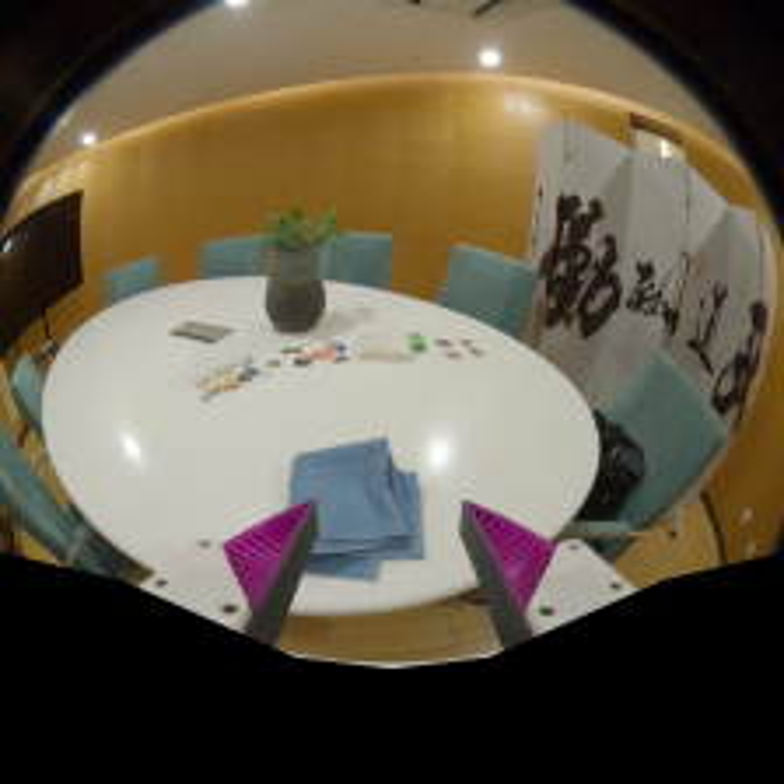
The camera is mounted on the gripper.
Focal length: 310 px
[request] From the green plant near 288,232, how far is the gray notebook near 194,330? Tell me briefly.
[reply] Roughly 21.4 inches.
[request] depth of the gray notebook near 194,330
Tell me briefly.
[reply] 37.6 inches.
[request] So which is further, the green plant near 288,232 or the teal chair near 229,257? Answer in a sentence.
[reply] It would be the teal chair.
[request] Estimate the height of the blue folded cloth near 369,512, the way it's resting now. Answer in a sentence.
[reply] It's 2.3 inches tall.
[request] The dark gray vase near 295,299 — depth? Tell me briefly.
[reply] Somewhere near 34.0 inches.
